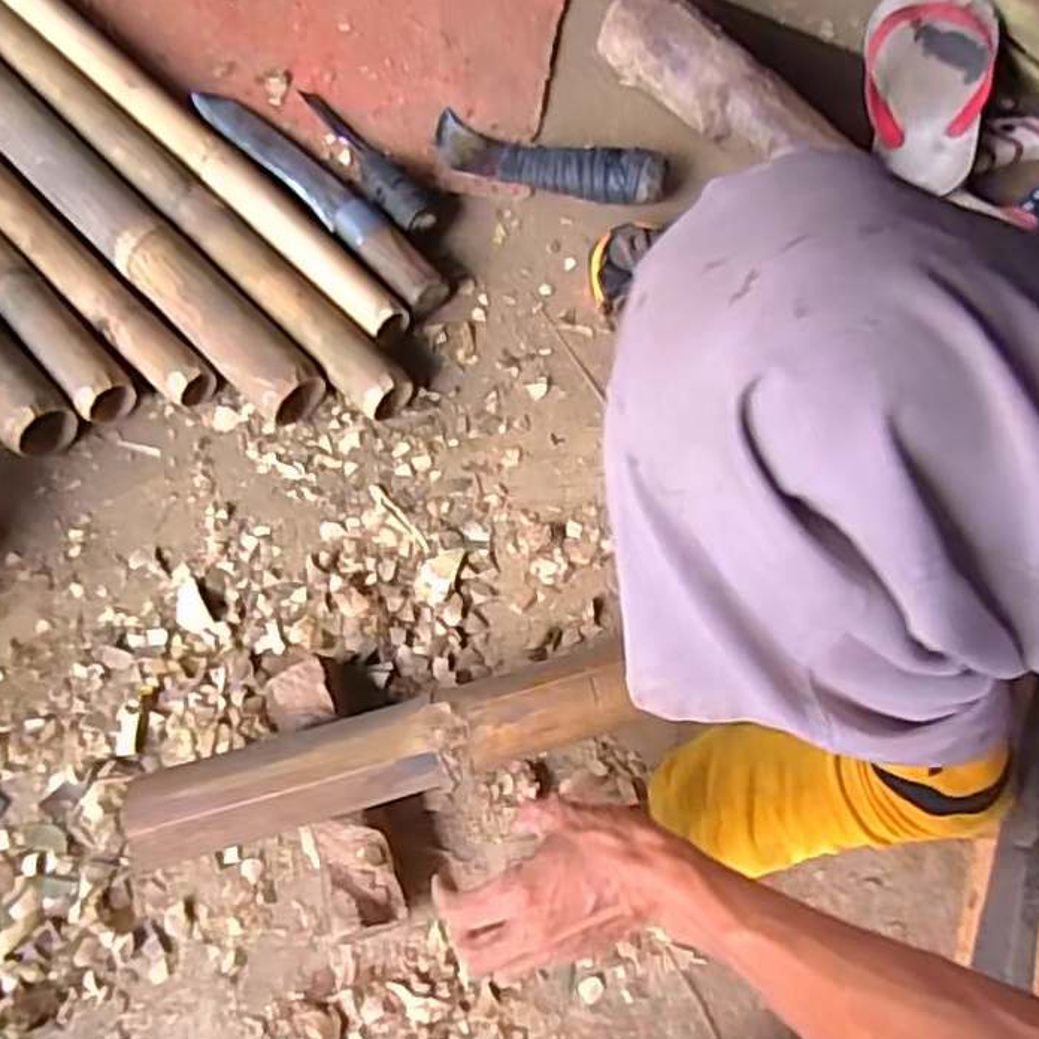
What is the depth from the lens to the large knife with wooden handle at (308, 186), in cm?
76.2
